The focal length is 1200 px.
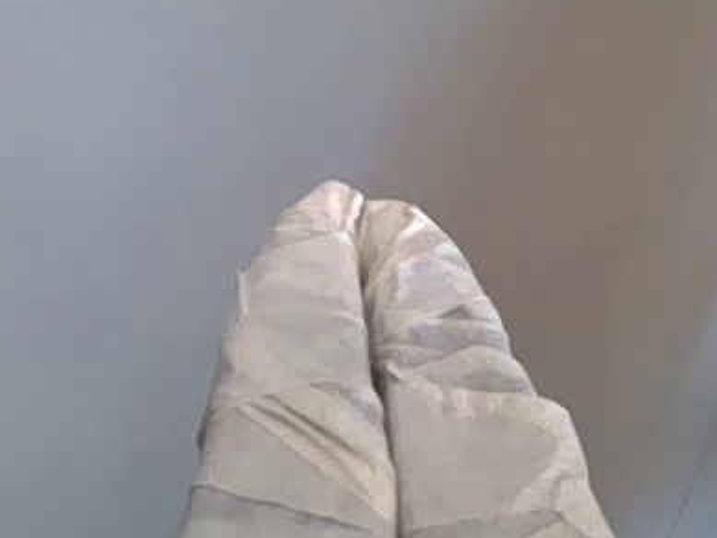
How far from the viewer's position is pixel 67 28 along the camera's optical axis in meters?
0.23

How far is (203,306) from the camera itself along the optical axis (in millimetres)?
311

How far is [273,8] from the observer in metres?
0.26

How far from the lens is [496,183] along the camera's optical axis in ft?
1.14

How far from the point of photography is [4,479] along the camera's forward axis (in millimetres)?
314

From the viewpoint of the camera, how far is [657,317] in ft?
1.51

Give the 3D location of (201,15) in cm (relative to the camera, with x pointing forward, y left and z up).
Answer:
(25.0, 3.3, 5.3)

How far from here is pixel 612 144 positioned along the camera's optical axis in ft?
1.21

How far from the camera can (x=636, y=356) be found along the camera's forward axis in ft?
1.56

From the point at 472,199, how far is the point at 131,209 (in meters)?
0.11

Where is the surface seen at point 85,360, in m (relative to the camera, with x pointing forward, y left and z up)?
(0.300, 0.070, -0.023)

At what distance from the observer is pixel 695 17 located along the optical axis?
0.35m

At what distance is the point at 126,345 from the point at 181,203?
45mm

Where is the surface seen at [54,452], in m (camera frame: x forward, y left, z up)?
(0.317, 0.083, -0.050)

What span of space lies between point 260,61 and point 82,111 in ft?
0.14
